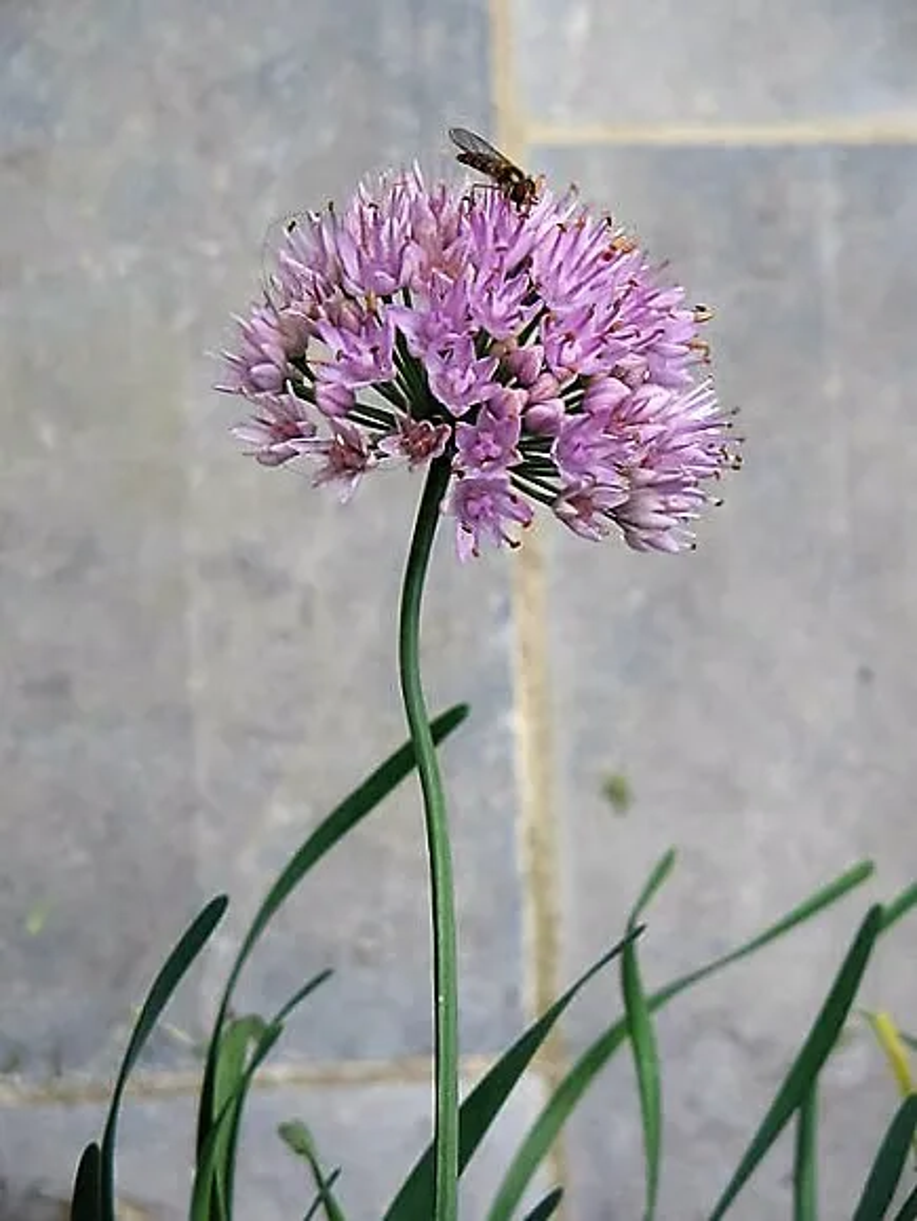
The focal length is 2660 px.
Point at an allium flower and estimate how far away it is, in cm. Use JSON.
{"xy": [485, 363], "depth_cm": 21.9}
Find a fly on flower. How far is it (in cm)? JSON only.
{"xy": [494, 167], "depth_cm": 24.3}
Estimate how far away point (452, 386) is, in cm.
21.8
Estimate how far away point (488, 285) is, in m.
0.220
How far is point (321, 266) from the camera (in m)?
0.228
